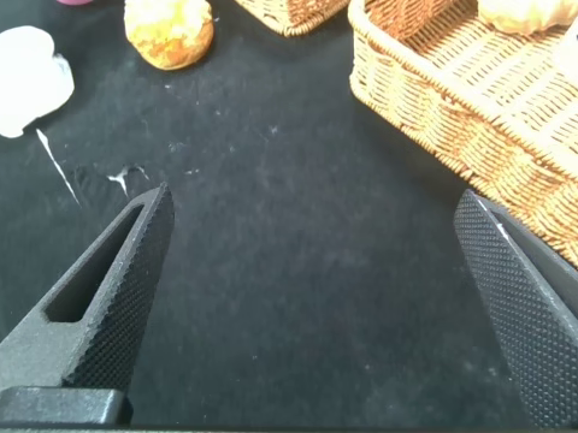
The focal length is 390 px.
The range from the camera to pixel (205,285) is 26.5cm.
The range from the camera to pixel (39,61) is 34.8cm.
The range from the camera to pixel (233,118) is 32.7cm.
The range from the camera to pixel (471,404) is 20.9cm.
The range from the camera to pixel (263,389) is 23.0cm.
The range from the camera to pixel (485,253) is 10.8cm.
